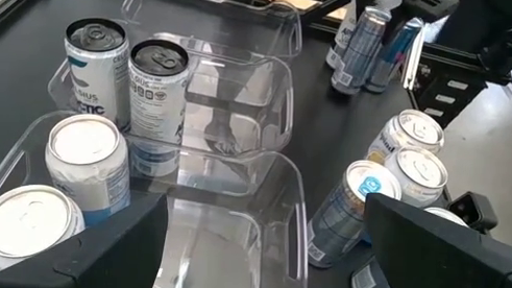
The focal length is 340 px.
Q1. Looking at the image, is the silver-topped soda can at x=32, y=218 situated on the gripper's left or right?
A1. Left

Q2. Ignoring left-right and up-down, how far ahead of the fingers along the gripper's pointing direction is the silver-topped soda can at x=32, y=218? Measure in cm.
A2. 9.8 cm

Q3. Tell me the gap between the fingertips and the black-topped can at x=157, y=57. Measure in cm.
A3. 24.0 cm

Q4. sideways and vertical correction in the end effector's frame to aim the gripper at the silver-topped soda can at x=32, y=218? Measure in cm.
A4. 15.0 cm left, 6.4 cm down

